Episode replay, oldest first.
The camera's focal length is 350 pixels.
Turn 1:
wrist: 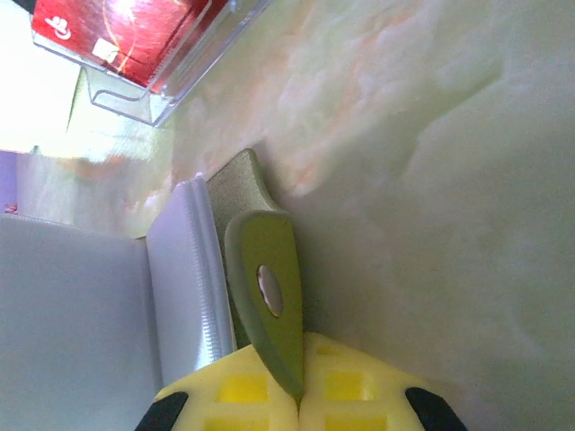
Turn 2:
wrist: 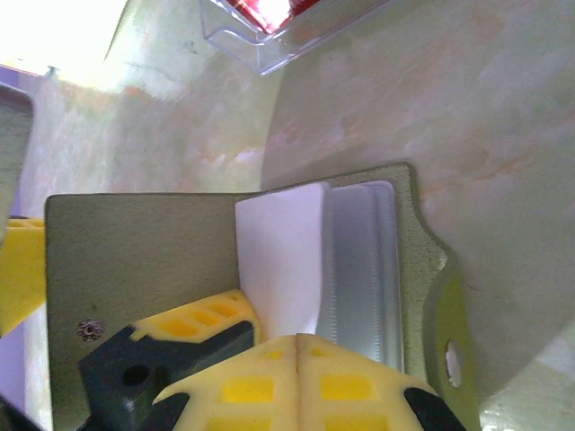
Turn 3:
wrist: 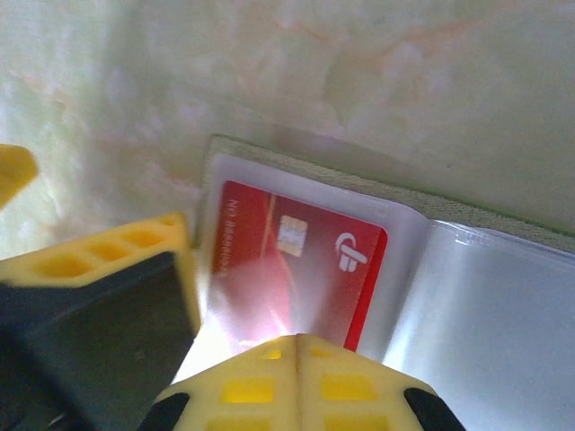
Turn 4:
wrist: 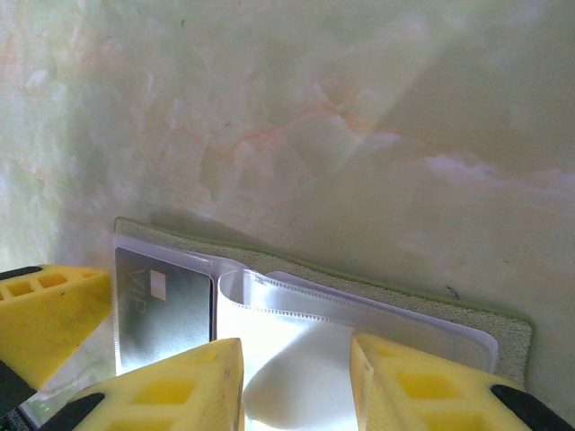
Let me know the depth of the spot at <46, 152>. 21.1 centimeters.
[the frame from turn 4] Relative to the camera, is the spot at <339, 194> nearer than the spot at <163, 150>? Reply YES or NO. YES.
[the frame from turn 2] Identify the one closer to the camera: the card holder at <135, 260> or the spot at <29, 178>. The card holder at <135, 260>.
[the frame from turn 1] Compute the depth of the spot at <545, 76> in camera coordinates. 6.2 centimeters.
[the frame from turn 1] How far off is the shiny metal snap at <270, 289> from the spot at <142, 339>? 7.3 centimeters.
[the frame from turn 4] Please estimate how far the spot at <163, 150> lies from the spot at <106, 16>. 7.0 centimeters.
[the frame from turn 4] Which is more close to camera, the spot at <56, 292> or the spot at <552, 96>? The spot at <552, 96>.
